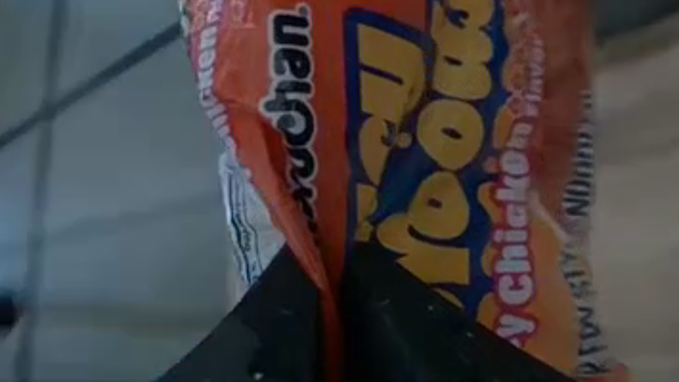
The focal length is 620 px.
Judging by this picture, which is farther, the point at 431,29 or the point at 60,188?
the point at 60,188

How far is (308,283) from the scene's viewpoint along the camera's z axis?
8.5 centimetres

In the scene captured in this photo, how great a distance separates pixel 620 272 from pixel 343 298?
250 millimetres

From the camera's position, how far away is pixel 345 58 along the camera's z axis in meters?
0.10

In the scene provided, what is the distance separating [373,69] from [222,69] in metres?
0.03

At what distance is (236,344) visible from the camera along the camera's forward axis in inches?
2.61

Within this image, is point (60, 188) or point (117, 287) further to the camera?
point (60, 188)

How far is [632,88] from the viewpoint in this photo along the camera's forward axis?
0.32m

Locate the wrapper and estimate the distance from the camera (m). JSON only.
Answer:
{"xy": [318, 251], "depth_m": 0.095}

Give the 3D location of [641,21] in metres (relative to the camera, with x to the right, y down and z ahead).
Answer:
(0.150, -0.085, 0.320)

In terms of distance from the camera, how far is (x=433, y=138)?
4.46 inches

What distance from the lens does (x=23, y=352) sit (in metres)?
2.00

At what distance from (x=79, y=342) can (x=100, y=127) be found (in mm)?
703

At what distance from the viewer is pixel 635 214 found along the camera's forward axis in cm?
30.5

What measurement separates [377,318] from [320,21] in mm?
48

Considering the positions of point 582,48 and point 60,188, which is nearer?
point 582,48

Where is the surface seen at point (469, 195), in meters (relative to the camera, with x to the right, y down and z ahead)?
(0.024, 0.001, 0.117)

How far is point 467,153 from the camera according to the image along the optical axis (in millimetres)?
117
